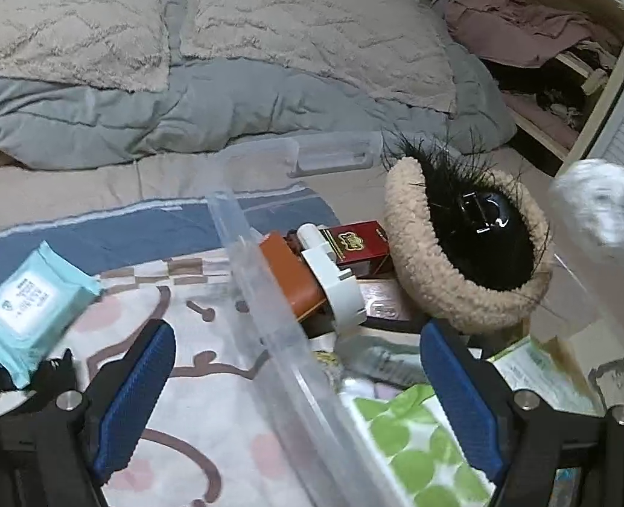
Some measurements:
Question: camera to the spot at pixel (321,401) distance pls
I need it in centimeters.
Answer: 16cm

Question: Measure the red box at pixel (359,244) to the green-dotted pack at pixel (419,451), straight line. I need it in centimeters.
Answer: 19cm

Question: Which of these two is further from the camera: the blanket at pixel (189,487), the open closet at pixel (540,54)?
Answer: The open closet

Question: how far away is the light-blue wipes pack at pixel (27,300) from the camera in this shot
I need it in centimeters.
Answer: 29cm

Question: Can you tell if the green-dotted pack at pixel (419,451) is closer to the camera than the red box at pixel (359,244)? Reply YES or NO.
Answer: YES

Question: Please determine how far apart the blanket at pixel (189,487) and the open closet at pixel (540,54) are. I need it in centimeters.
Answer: 125cm

